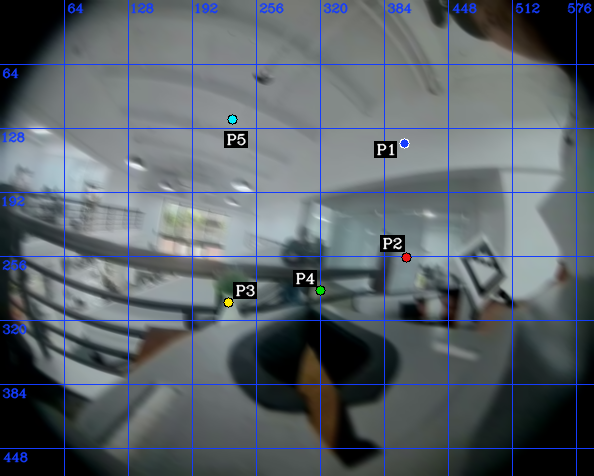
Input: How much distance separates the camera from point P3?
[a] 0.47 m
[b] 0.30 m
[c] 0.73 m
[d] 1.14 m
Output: a
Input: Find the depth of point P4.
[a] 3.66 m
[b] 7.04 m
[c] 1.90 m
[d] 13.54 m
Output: a
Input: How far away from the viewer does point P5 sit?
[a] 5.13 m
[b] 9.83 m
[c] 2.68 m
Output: c
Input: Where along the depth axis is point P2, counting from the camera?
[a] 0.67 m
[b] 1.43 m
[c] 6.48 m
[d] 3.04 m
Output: d
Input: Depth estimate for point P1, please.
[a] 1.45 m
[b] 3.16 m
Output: a
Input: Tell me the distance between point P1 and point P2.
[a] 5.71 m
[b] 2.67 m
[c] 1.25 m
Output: b
